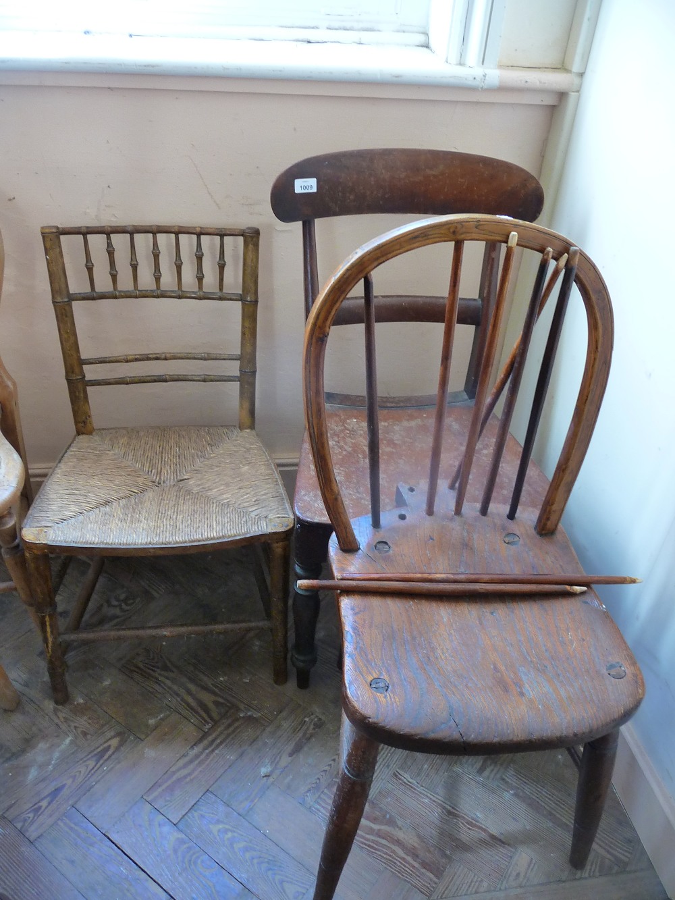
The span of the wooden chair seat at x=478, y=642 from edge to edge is 1.4 feet.
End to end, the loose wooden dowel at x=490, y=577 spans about 1.3 feet.
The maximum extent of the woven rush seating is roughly 1.3 feet.
